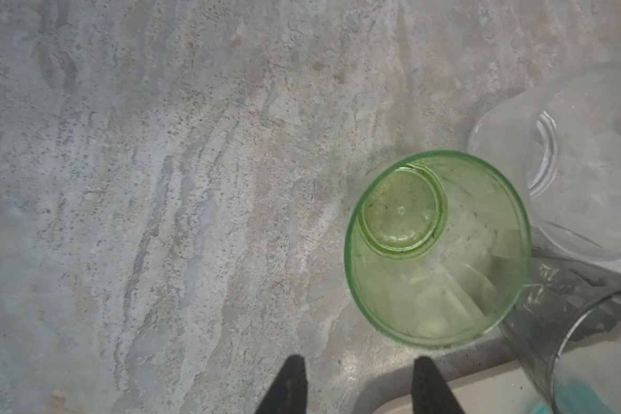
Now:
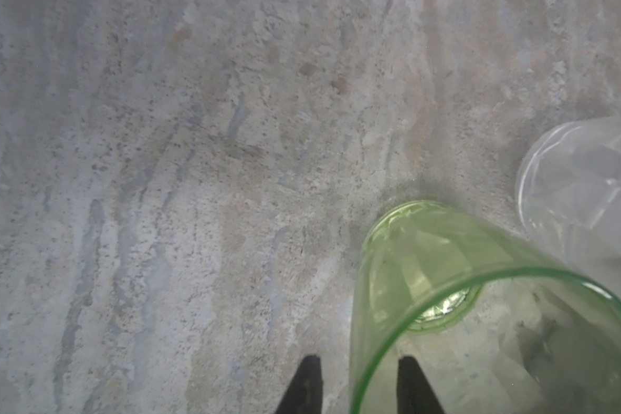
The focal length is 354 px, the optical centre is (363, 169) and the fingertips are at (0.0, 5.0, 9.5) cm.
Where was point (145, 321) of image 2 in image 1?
[196, 250]
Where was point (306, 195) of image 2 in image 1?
[315, 155]
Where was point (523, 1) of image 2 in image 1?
[464, 21]
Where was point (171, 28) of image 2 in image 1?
[228, 38]
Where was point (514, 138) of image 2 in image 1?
[464, 116]
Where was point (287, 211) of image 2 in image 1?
[302, 167]
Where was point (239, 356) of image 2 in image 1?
[263, 280]
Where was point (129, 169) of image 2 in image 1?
[193, 134]
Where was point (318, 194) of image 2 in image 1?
[324, 154]
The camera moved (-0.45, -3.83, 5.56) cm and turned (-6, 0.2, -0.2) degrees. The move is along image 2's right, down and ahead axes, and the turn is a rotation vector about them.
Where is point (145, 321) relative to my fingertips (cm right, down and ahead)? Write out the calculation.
In image 1: (196, 250)
Lens distortion: small
With the camera's turn undone = (196, 250) rotated by (6, -0.2, 0.2) degrees = (197, 211)
Disparity in y = 211 - 321 = -110 px
Pixels from centre = 211 - 169 = 42 px
Depth = (focal length × move down - pixels from centre × move ahead) / disparity = (354 × (-3.83) - 42 × 5.56) / (-110) = (-1355.82 - 233.52) / (-110) = -1589.34 / (-110) = 14.4 cm
Right of the camera ≈ -8.9 cm
Down from the camera ≈ 5.8 cm
Offset = (right, down, depth) - fingertips = (-8.9, 5.8, 14.4) - (0.0, 5.0, 9.5) = (-8.9, 0.8, 4.9) cm
Between the fingers? no
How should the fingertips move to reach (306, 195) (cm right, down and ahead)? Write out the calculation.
In image 1: (315, 155)
Lens distortion: small
With the camera's turn undone = (315, 155) rotated by (6, -0.2, 0.2) degrees = (313, 117)
Disparity in y = 117 - 195 = -78 px
Pixels from centre = 117 - 169 = -52 px
Depth = (focal length × move down - pixels from centre × move ahead) / disparity = (354 × (-3.83) - (-52) × 5.56) / (-78) = (-1355.82 - (-289.12)) / (-78) = -1066.7 / (-78) = 13.7 cm
Right of the camera = (x - centre x) × depth / focal length = (306 - 363) × 13.7 / 354 = -2.2 cm
Down from the camera = (y - centre y) × depth / focal length = (195 - 169) × 13.7 / 354 = 1.0 cm
Offset = (right, down, depth) - fingertips = (-2.2, 1.0, 13.7) - (0.0, 5.0, 9.5) = (-2.2, -4.0, 4.2) cm
Between the fingers? no
